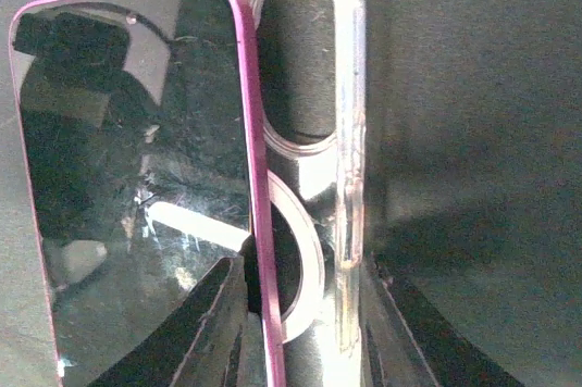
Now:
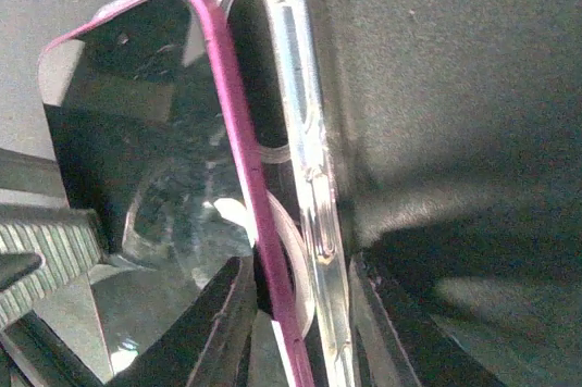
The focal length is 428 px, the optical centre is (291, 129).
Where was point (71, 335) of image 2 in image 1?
out of view
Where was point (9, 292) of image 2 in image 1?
out of view
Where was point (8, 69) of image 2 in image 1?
out of view
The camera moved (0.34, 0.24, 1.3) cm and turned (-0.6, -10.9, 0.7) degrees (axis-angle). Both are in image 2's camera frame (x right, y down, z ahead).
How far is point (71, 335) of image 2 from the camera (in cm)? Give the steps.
Match in image 1: out of view, so can't triangulate
Depth by eye ≈ 19.9 cm
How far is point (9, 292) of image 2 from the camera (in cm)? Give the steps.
Match in image 1: out of view, so can't triangulate
Depth by eye ≈ 11.3 cm
